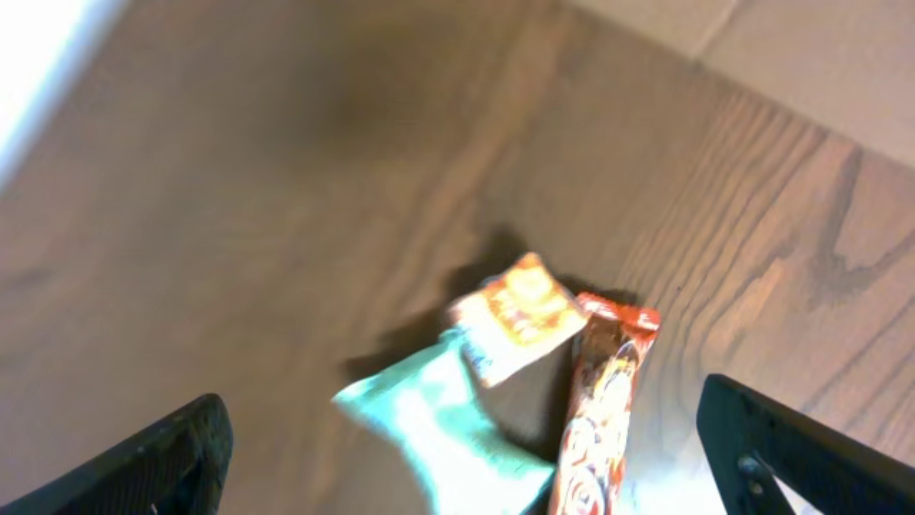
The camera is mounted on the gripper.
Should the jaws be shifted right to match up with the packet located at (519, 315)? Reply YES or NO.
YES

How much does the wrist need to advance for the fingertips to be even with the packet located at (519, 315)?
about 17 cm

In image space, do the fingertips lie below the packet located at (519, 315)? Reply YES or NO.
YES

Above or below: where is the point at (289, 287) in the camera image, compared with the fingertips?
above

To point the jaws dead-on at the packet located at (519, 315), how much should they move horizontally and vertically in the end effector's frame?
right: 4 cm, down: 8 cm

